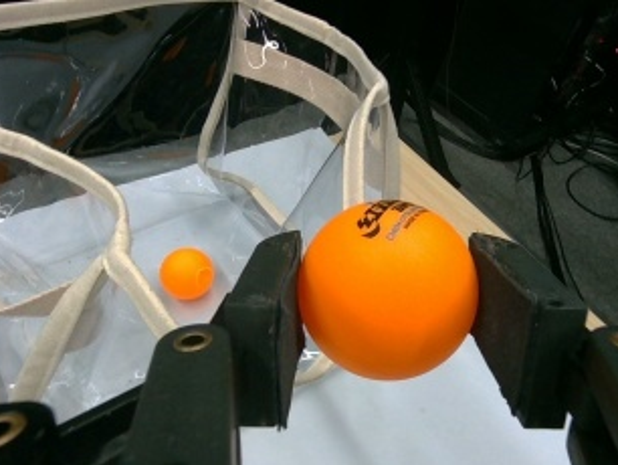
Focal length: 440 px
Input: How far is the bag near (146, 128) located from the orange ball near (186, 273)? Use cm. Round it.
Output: 11 cm
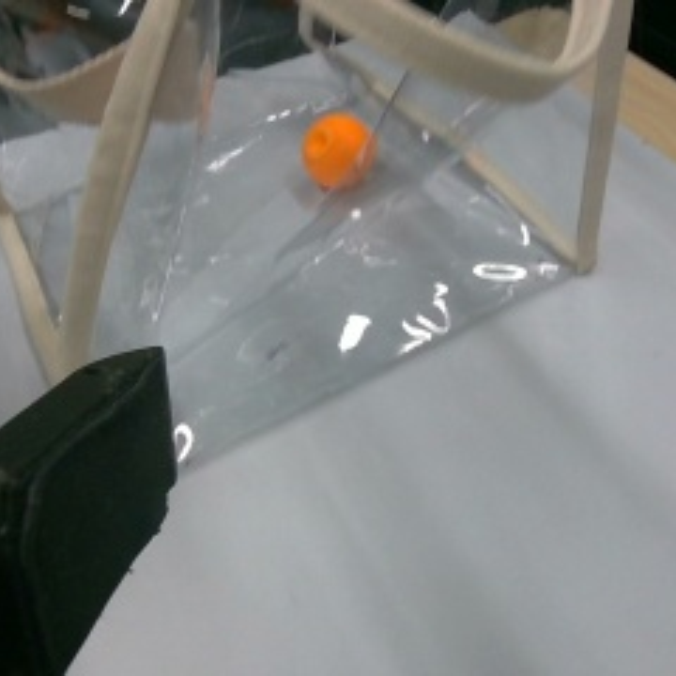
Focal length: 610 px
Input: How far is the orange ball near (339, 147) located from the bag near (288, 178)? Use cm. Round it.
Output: 4 cm
